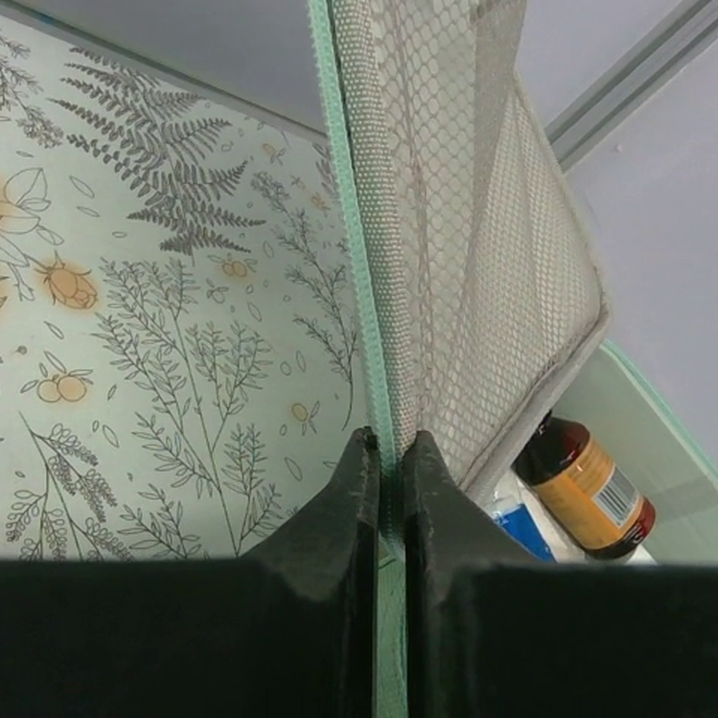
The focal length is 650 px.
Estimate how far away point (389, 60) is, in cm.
12.4
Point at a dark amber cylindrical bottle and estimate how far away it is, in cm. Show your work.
Position in the image: (594, 501)
Endpoints: (553, 514), (613, 462)
Size in pixels = √((613 − 553)² + (514 − 462)²) = 79 px
Actual size ≈ 4.2 cm
Distance = focal length × actual size ÷ size in pixels = 650 × 4.2 ÷ 79 = 34.6 cm
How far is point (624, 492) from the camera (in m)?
0.344
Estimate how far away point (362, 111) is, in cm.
11.9
